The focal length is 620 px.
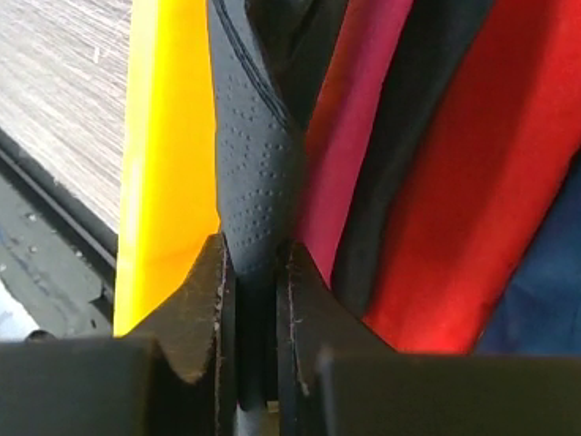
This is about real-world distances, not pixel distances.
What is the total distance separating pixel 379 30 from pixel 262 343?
0.069 meters

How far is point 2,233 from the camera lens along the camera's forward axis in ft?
1.572

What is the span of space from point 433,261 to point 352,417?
12.7 centimetres

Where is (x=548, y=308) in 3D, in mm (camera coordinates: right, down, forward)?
(57, 20, 140)

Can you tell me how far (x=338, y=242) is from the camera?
0.171 metres

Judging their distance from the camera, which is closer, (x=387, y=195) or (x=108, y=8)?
(x=387, y=195)

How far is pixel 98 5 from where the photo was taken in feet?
0.930

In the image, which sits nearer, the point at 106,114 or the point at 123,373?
the point at 123,373

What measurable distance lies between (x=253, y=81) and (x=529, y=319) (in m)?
0.090

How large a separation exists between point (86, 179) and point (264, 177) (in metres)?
0.268

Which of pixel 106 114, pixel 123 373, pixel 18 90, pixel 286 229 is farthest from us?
pixel 18 90

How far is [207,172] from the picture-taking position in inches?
7.40

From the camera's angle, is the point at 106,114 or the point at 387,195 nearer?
the point at 387,195

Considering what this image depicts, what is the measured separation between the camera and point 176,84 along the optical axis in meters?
0.162

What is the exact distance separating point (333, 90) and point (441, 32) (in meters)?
0.029

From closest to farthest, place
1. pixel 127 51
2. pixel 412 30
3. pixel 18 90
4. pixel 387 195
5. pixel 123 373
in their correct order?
pixel 123 373 → pixel 412 30 → pixel 387 195 → pixel 127 51 → pixel 18 90

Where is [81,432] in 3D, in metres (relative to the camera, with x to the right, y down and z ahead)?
(-0.012, 0.012, 0.036)

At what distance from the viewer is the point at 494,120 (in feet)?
0.458

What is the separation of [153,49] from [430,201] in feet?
0.262

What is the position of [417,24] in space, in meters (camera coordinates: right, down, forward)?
(0.030, -0.045, 0.142)

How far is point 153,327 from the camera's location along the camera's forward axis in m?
0.091

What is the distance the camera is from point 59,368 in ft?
0.113

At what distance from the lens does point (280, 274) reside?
0.119 m
